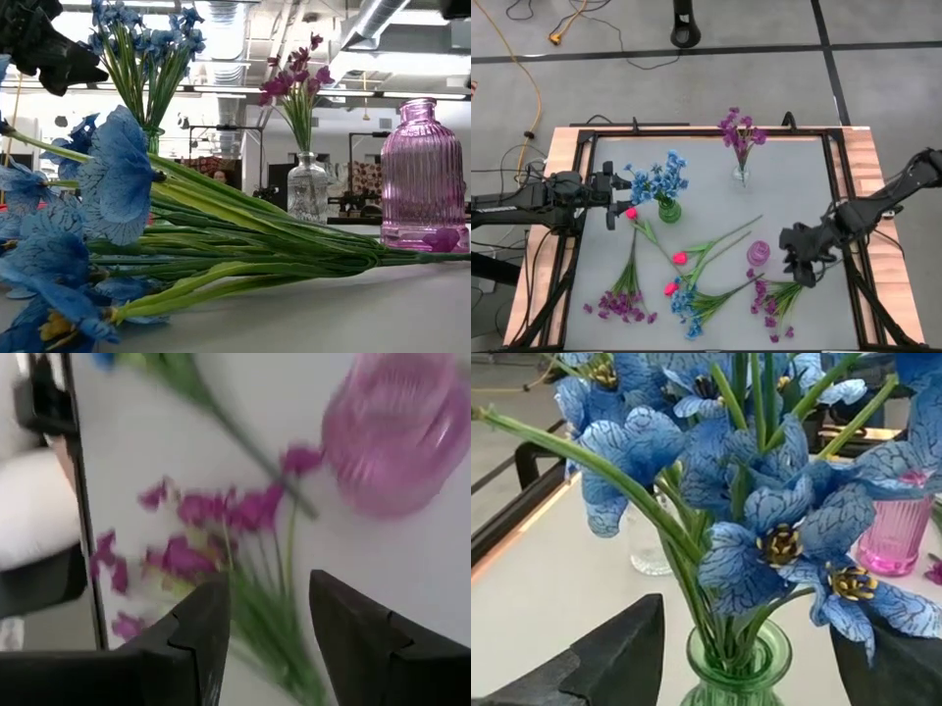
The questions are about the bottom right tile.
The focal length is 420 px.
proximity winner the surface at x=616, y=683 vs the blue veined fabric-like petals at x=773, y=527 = surface at x=616, y=683
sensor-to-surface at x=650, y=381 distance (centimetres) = 12.2
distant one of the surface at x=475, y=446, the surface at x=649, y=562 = surface at x=475, y=446
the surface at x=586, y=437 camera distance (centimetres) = 10.1
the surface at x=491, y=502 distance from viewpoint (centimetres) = 251.4
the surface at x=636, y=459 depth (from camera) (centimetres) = 10.4
